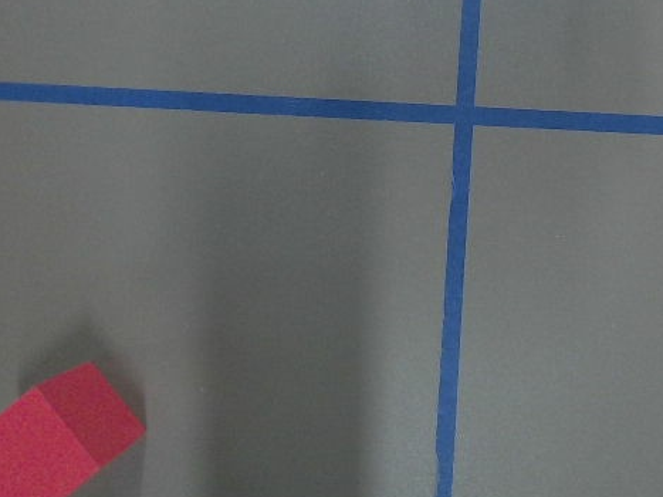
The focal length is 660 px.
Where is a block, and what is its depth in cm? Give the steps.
Pixel: (71, 423)
Opposite edges: (17, 402), (84, 481)
Apparent size = sqrt((84 - 17)^2 + (481 - 402)^2) = 104 px
Physical size ≈ 4.8 cm
Depth = focal length * physical size / apparent size = 660 * 4.8 / 104 = 30.5 cm
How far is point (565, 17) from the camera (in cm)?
34.7
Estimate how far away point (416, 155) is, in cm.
34.9
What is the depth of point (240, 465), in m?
0.349
